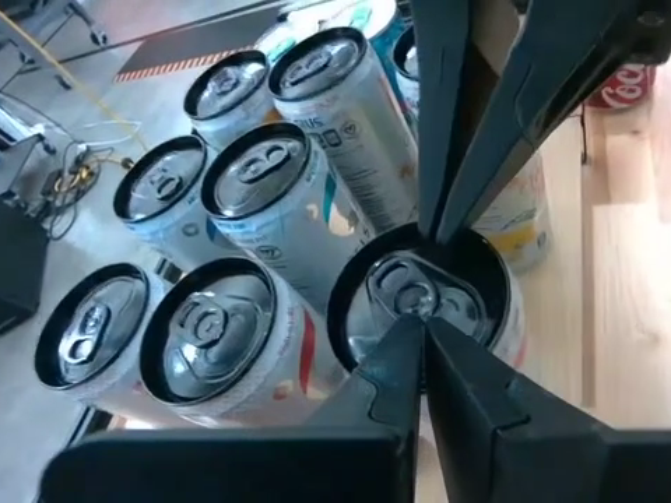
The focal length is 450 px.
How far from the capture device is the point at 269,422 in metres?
0.154

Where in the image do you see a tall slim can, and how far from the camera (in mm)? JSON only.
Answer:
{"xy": [418, 299], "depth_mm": 125}

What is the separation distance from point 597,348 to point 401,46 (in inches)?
8.74

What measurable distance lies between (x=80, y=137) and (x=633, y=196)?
3379 millimetres

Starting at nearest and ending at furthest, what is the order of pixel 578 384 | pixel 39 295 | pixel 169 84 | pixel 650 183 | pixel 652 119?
pixel 578 384
pixel 650 183
pixel 652 119
pixel 39 295
pixel 169 84

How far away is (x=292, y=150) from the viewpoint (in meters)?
0.196

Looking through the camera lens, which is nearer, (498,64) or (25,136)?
(498,64)

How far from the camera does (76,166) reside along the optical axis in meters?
2.855

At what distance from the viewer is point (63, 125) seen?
328.5 centimetres

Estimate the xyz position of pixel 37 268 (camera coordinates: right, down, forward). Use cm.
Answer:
(-143.2, 8.5, 231.9)

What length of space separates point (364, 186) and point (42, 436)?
1.968m

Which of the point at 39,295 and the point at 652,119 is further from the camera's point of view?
the point at 39,295

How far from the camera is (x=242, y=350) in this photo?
14.5 centimetres

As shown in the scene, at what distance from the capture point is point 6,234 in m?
2.281

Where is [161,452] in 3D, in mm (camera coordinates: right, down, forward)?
(-13, 15, 36)

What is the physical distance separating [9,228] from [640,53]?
9.013ft

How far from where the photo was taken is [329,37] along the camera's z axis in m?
0.234

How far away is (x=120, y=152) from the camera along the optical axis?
2.706 metres
